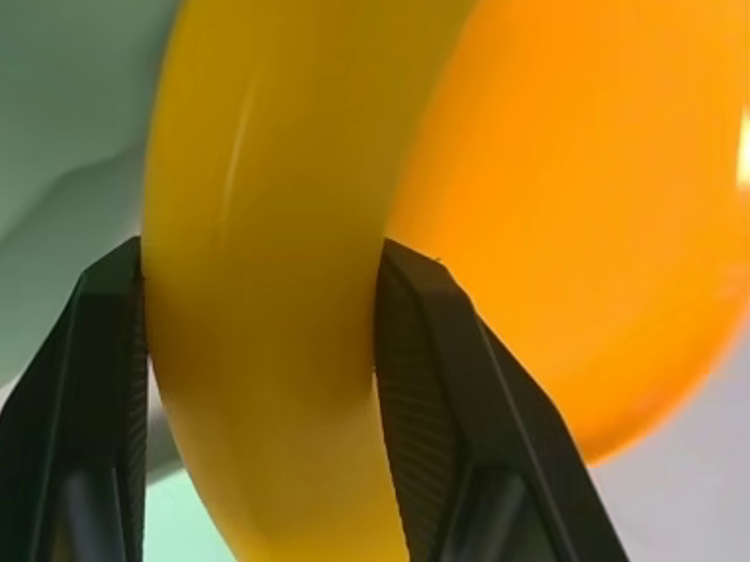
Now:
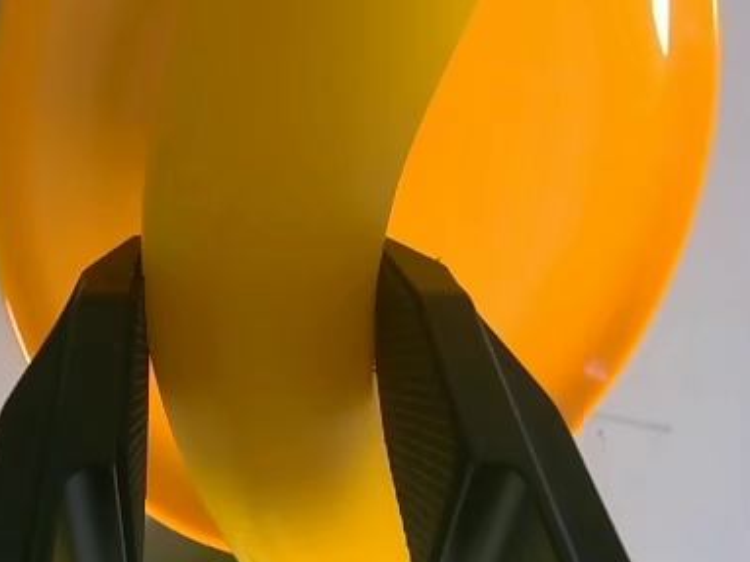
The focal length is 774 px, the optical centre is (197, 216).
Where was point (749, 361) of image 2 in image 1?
out of view
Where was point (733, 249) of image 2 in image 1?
out of view
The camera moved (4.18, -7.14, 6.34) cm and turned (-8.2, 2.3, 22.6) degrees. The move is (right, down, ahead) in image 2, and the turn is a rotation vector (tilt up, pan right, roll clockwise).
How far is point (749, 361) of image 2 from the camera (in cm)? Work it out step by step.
Same point in image 1: out of view, so can't triangulate
Depth by eye ≈ 28.0 cm
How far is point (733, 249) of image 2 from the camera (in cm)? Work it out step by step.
Same point in image 1: out of view, so can't triangulate
Depth by eye ≈ 26.4 cm
